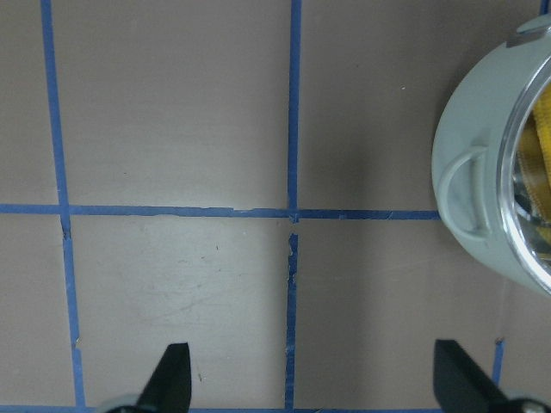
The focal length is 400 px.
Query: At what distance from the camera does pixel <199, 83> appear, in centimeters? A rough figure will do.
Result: 40 centimeters
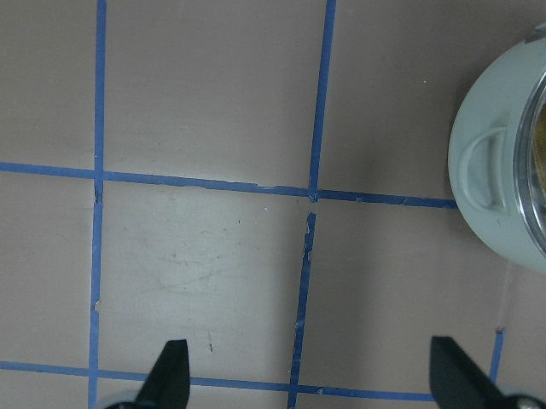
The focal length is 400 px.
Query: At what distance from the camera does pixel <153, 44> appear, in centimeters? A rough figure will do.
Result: 42 centimeters
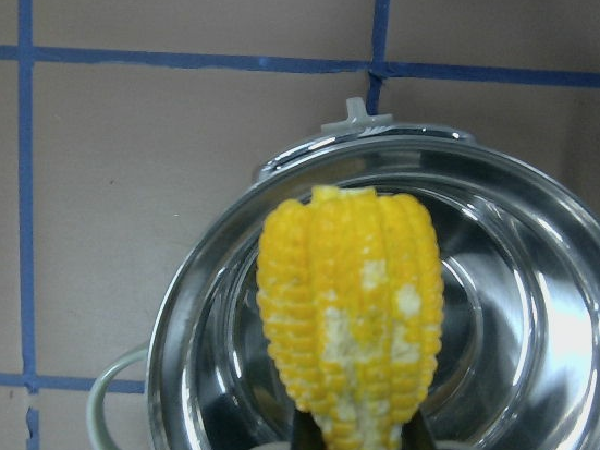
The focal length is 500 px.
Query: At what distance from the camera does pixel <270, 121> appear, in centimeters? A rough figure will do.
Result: 36 centimeters
